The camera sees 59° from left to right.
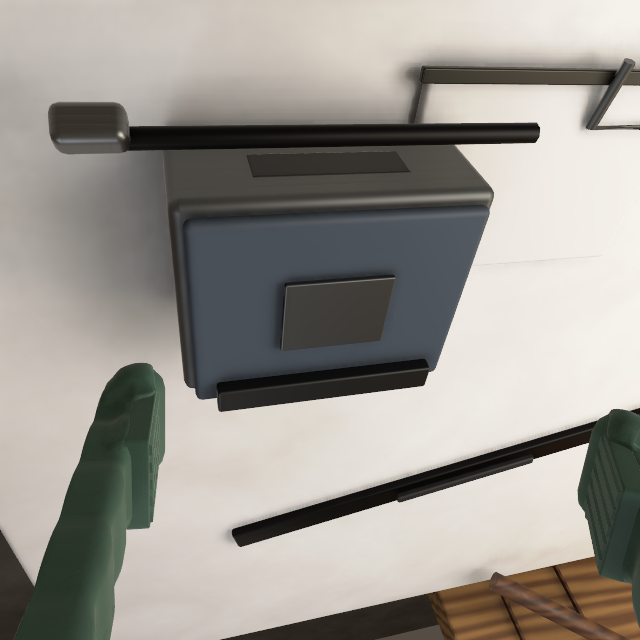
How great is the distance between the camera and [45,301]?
0.623 metres

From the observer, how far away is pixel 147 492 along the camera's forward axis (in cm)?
13.8

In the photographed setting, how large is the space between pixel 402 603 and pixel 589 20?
157.40 inches

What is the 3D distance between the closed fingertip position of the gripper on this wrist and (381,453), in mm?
871

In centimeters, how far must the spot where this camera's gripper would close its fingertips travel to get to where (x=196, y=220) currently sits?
29.9

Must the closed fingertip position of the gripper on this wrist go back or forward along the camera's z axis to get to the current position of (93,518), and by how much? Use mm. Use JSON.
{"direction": "back", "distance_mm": 64}

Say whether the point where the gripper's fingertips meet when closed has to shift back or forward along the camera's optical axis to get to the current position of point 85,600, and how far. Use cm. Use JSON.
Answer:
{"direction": "back", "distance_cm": 8.2}

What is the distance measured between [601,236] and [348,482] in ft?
1.995

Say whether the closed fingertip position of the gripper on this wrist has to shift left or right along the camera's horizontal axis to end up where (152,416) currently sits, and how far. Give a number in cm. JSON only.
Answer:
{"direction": "left", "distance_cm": 5.9}

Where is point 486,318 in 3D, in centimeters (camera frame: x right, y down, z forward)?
(24.2, -0.2, 82.4)

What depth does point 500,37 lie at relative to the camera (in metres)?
0.540

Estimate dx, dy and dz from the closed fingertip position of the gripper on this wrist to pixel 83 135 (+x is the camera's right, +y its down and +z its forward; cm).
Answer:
(-17.1, -15.5, 19.8)

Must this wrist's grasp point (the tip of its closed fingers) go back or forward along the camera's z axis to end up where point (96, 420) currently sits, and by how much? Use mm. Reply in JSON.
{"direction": "back", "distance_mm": 27}

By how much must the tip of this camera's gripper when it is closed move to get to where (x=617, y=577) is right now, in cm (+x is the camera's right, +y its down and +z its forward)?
(5.6, 2.8, -3.6)

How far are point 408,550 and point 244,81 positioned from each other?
46.00 inches

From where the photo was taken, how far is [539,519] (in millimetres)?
1413

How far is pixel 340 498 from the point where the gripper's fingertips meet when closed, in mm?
959

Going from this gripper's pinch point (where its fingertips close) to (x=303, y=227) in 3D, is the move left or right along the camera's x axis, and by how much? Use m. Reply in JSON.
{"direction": "left", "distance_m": 0.029}

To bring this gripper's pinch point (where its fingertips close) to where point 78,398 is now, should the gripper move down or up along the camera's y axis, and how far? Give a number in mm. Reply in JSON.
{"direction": "down", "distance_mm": 68}

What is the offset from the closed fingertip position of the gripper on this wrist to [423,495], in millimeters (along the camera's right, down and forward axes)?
(185, 306, 925)
